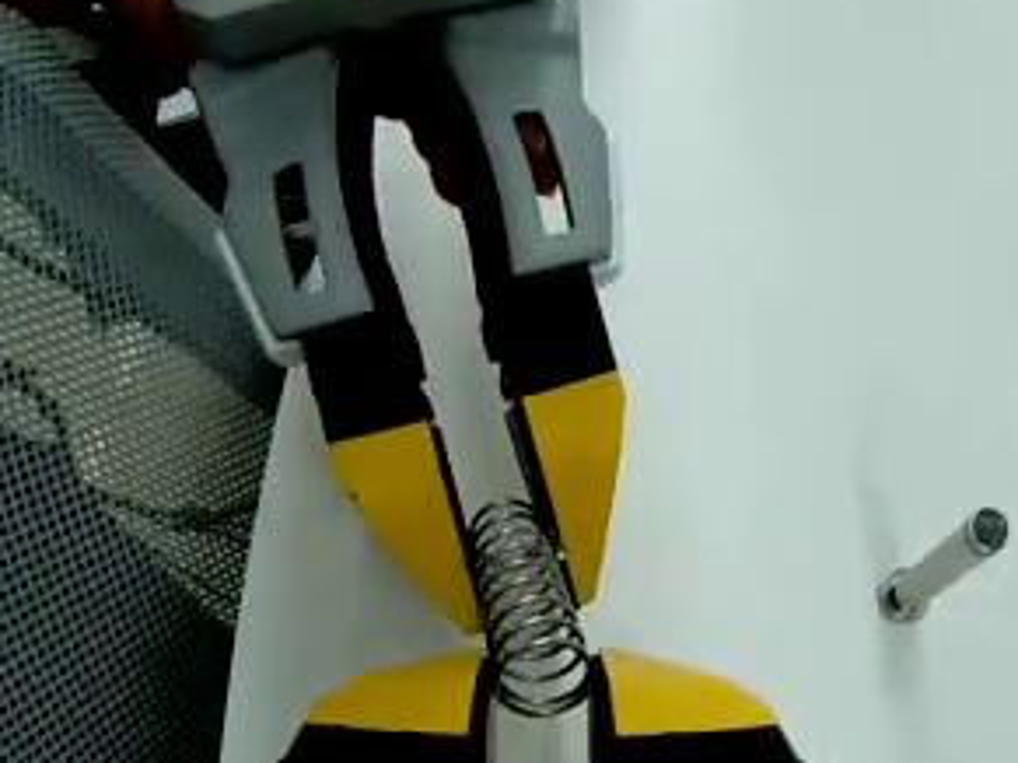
> At what distance from the camera does the spring at pixel column 536, row 642 appear? In centimetres, please. Roughly is fine.
~12 centimetres
